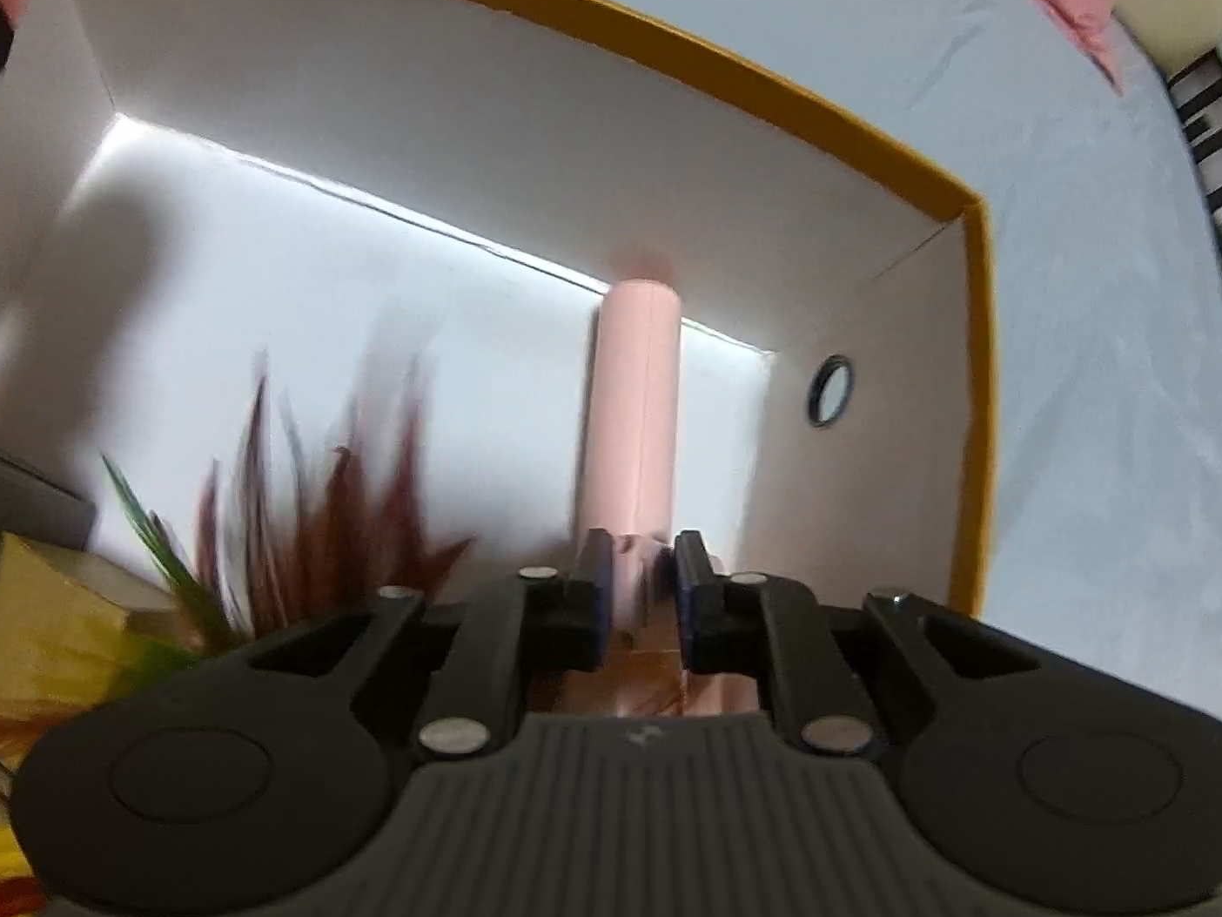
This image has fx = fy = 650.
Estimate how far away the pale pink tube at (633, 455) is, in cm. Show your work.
True size: about 2.8 cm
Opposite edges: (585, 453), (674, 457)
Apparent size = sqrt((674 - 585)^2 + (457 - 453)^2) = 89 px
Depth = focal length * true size / apparent size = 650 * 2.8 / 89 = 20.4 cm
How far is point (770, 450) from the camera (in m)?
0.232
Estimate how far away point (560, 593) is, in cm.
10.1
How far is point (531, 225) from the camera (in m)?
0.210
